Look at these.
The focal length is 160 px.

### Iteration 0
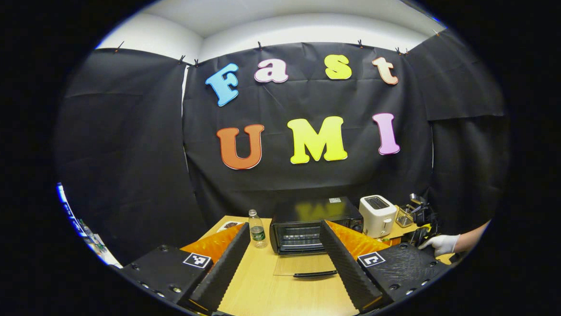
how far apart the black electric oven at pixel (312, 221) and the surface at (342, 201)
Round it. 19 cm

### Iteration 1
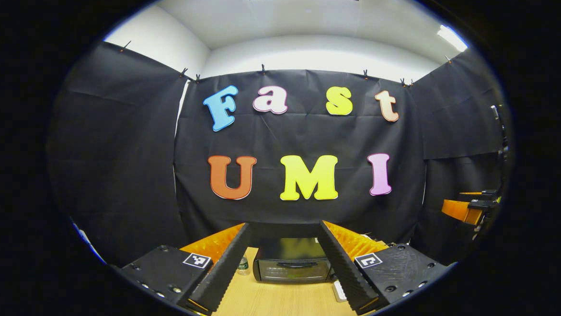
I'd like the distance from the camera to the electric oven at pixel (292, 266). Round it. 38 cm
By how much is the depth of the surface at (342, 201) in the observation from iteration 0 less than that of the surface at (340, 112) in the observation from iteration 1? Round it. 30 cm
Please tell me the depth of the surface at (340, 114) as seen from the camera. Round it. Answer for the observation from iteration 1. 86 cm
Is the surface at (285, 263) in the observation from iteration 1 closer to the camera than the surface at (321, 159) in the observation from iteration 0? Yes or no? yes
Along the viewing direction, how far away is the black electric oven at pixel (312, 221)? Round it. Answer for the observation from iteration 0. 44 cm
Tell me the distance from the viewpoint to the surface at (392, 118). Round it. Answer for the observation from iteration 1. 81 cm
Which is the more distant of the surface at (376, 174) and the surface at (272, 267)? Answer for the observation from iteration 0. the surface at (376, 174)
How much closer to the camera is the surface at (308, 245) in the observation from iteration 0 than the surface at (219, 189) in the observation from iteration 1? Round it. 37 cm
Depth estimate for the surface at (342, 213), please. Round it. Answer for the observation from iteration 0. 47 cm
